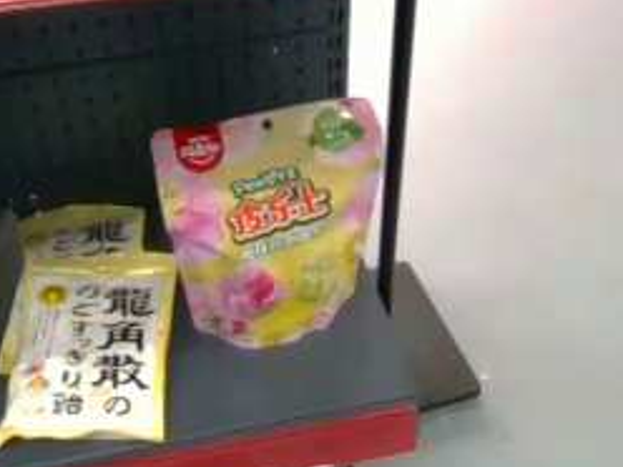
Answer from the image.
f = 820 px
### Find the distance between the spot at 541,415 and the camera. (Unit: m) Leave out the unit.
1.264

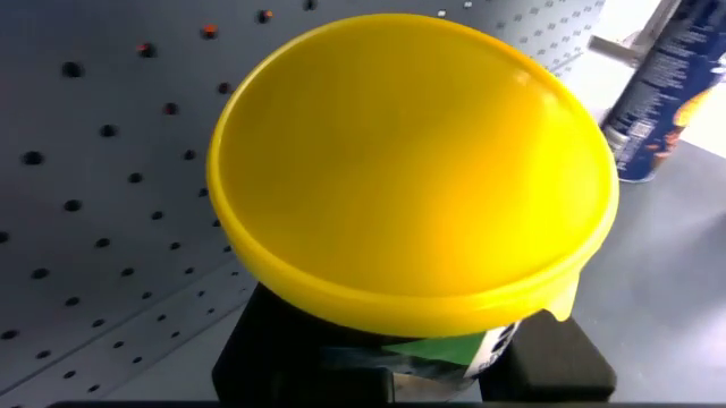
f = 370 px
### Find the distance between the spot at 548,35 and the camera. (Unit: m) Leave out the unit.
0.389

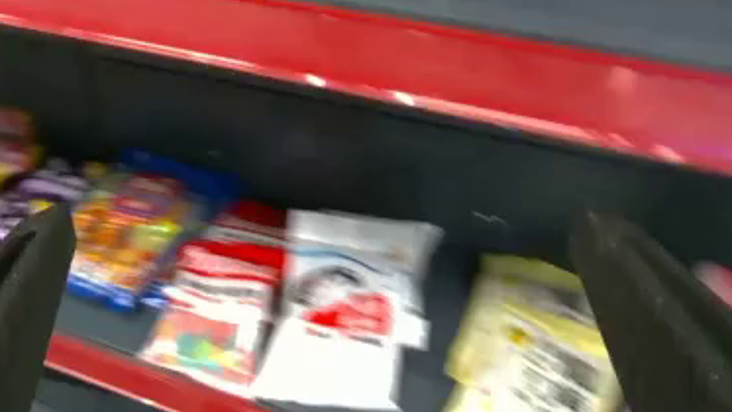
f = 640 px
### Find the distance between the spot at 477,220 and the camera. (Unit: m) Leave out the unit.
0.795

